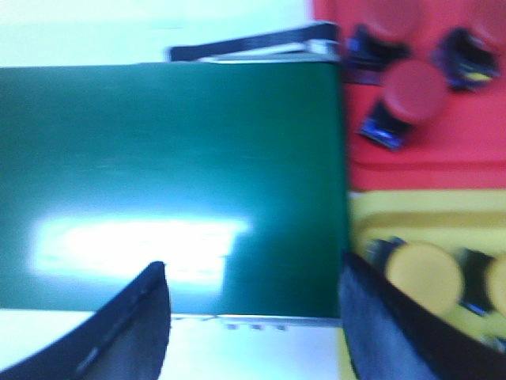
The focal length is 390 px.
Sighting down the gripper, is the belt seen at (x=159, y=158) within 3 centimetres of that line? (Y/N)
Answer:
N
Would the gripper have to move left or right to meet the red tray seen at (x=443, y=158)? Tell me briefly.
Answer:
Going by the photo, right.
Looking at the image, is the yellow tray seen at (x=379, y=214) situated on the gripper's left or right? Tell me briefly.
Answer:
Looks like right.
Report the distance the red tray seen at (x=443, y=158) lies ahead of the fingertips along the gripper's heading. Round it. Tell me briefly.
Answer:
Roughly 19 centimetres ahead of the tips.
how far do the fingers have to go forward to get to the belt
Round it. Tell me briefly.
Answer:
Roughly 13 centimetres.
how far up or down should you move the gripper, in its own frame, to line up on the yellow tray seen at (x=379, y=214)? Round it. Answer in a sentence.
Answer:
Go 5 centimetres down.
